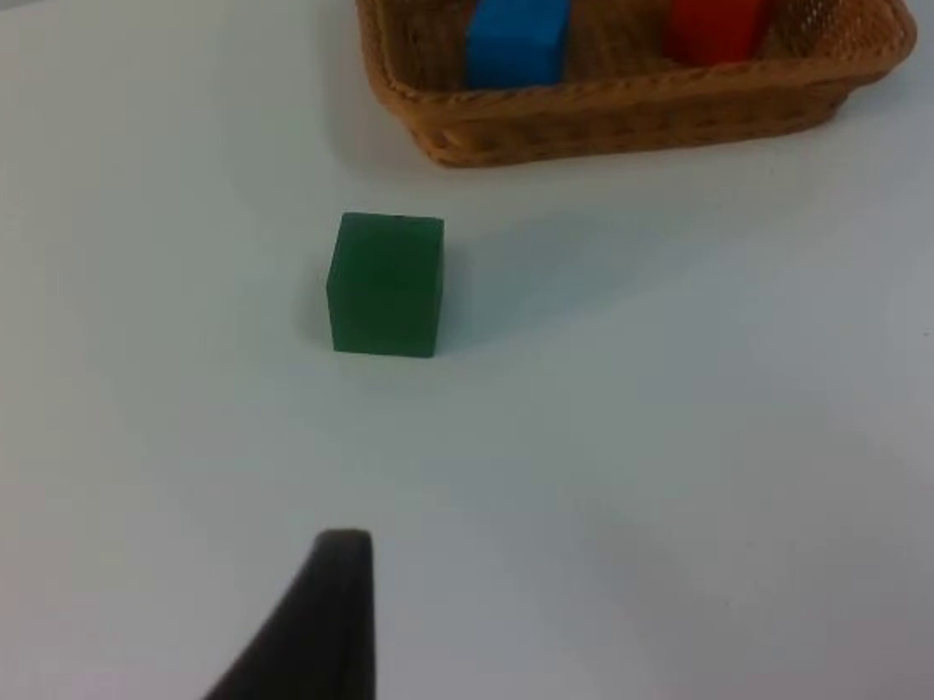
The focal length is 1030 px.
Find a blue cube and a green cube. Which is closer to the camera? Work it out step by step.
Blue cube: at (517, 36), depth ≈ 56.1 cm
Green cube: at (386, 275), depth ≈ 47.0 cm
Depths: 47.0 < 56.1
Answer: green cube
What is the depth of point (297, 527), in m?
0.444
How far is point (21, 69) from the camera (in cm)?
66.1
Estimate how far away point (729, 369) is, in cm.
49.1
